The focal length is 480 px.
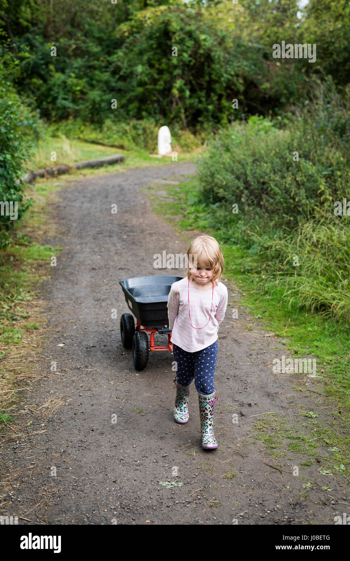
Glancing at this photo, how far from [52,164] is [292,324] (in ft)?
32.5

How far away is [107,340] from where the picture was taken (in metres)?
5.03

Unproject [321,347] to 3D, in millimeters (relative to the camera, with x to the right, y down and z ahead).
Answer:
(1424, 652, 4699)

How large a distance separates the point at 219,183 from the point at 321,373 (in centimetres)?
501

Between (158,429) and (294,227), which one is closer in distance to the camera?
(158,429)

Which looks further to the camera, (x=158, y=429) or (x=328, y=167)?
(x=328, y=167)

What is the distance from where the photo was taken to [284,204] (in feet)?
22.5

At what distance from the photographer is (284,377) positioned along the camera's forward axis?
14.0 feet

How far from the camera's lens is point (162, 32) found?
1752 cm

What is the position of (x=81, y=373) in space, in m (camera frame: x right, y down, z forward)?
(-0.83, 0.83, 4.33)

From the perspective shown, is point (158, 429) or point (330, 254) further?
point (330, 254)

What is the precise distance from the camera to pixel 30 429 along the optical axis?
349 cm

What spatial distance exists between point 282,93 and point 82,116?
8131 millimetres

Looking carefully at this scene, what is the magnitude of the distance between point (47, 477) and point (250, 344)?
251 cm

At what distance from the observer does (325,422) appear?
3539 mm

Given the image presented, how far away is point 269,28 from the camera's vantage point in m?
19.6

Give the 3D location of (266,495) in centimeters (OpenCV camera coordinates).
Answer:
(53, 125, 281)

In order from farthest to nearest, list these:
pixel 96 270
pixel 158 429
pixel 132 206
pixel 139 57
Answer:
pixel 139 57 → pixel 132 206 → pixel 96 270 → pixel 158 429

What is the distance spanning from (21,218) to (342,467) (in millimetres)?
6287

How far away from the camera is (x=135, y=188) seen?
11.8 m

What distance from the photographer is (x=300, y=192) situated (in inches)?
261

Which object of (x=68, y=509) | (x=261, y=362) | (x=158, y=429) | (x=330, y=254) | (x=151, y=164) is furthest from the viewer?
(x=151, y=164)

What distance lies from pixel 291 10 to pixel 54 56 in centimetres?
994
